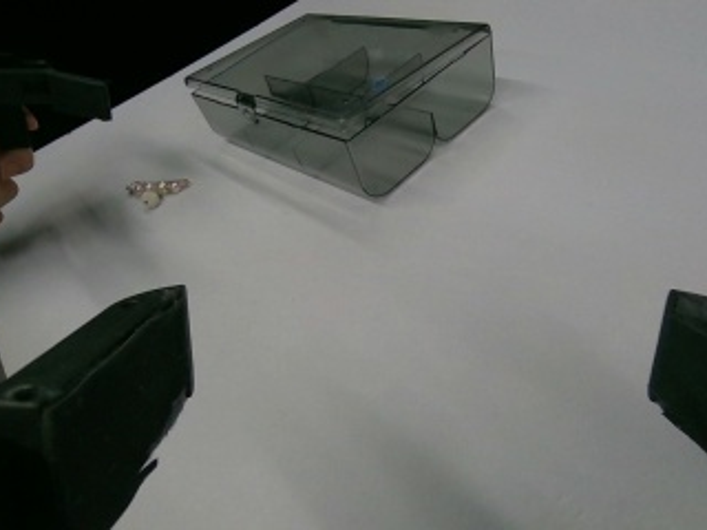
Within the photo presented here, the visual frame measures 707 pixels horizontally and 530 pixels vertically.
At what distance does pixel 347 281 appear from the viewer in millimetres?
238

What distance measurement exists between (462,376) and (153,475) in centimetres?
13.1

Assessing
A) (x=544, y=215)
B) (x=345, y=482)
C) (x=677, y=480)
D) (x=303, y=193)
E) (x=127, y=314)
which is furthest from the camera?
(x=303, y=193)

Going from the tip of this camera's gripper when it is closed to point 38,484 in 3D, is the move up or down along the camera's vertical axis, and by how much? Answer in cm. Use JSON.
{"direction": "down", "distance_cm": 1.9}

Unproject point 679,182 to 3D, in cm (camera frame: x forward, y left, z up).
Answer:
(21.6, -15.1, 3.8)

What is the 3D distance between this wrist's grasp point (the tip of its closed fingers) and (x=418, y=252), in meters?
0.128

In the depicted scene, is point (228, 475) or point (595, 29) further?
point (595, 29)

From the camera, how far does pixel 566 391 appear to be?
16.6 cm

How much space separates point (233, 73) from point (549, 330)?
0.290 m

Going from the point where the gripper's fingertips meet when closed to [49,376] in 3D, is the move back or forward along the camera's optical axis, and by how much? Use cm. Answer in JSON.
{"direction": "back", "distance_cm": 5.1}

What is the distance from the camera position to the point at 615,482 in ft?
0.469

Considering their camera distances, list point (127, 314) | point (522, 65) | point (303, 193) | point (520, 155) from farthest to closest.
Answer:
point (522, 65) > point (303, 193) > point (520, 155) > point (127, 314)

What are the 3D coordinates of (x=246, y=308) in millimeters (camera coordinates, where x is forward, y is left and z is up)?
(249, 55, -22)

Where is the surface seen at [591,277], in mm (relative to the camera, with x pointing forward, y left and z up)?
(196, -99, -5)

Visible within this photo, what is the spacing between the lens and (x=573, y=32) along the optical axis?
346mm

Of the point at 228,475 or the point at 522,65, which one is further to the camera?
the point at 522,65

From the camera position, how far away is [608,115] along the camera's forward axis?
26.6cm

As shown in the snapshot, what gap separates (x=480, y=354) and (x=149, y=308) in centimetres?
13.9

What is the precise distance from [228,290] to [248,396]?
7.2 centimetres

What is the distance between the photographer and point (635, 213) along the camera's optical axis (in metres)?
0.211

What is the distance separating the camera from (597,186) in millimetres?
230

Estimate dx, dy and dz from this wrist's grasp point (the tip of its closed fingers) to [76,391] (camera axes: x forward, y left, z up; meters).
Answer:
(-0.052, 0.047, -0.009)

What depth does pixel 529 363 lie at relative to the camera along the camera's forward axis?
179 mm

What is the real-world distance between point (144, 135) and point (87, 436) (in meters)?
0.448

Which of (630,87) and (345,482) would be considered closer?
(345,482)

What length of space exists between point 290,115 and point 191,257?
10.4 centimetres

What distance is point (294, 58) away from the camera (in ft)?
1.257
